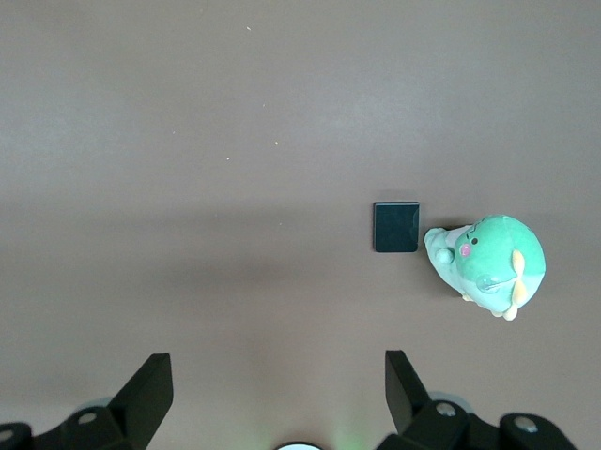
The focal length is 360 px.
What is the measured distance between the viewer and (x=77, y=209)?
0.627 meters

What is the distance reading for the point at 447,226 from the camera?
1.956ft

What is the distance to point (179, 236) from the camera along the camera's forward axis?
62.7cm

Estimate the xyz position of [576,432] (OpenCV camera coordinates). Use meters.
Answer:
(0.498, 0.377, 0.658)

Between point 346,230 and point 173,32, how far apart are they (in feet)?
1.360

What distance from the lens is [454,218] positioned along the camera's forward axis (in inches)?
23.36

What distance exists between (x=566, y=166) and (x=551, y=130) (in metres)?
0.062

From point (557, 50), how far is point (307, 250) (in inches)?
19.06

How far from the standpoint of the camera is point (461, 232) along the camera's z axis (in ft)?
1.649

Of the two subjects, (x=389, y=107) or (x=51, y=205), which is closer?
(x=389, y=107)

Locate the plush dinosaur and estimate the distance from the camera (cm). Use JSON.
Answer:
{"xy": [488, 262], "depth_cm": 43.5}

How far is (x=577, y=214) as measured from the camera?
1.899 ft

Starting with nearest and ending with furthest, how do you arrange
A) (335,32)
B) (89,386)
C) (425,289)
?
1. (335,32)
2. (425,289)
3. (89,386)

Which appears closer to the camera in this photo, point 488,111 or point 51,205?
point 488,111

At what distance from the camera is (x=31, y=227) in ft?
2.094

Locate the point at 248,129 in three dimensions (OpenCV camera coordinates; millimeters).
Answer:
(-88, -155, 583)

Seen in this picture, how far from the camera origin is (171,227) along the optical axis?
2.047ft

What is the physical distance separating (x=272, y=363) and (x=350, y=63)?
0.530m
